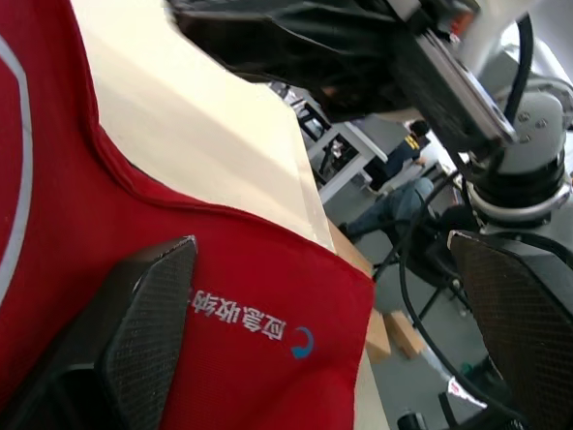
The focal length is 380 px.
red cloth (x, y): x=269, y=297
